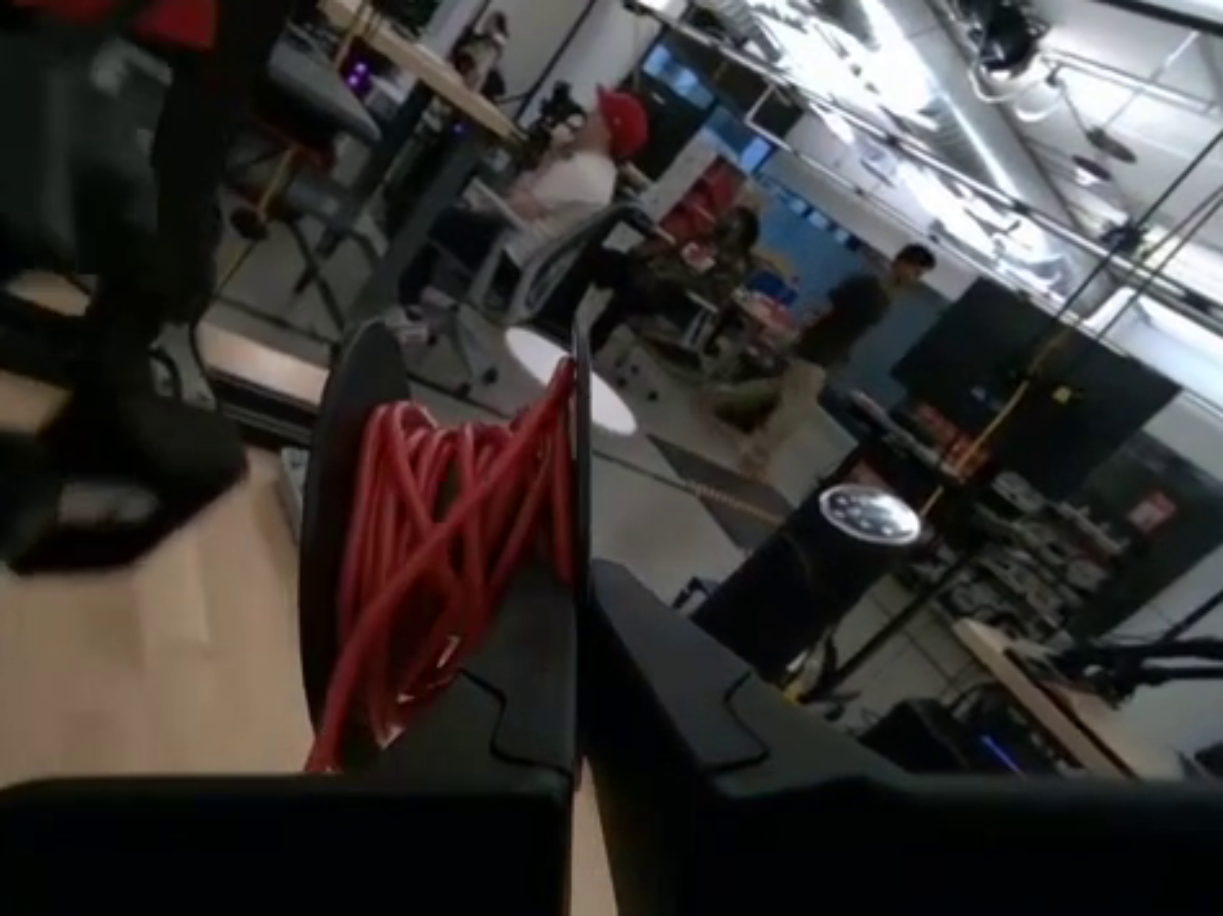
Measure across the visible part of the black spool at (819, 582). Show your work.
Physical size: about 12.6 cm
Edges: (773, 536), (846, 609)
Size in pixels = sqrt((846 - 773)^2 + (609 - 536)^2) = 103 px
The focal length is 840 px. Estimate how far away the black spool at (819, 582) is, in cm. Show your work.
Distance = focal length * physical size / size in pixels = 840 * 12.6 / 103 = 102.8 cm
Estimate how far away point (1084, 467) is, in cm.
228.3
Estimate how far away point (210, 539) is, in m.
0.587
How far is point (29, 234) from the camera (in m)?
0.140
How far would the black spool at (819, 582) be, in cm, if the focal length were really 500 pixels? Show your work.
Distance = focal length * physical size / size in pixels = 500 * 12.6 / 103 = 61.2 cm
